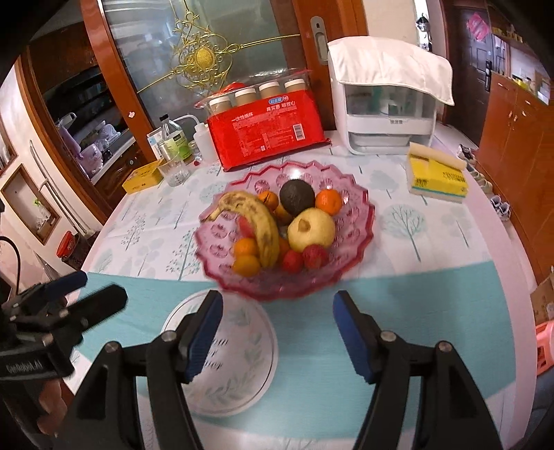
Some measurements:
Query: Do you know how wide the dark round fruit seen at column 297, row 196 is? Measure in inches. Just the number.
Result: 2.1
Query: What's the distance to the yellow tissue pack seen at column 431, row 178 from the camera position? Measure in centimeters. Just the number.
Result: 32.0
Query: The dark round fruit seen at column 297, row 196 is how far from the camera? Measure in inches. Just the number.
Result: 12.4
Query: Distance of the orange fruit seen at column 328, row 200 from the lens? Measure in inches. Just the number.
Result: 12.4
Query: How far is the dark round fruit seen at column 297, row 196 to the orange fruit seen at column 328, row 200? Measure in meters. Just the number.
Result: 0.048
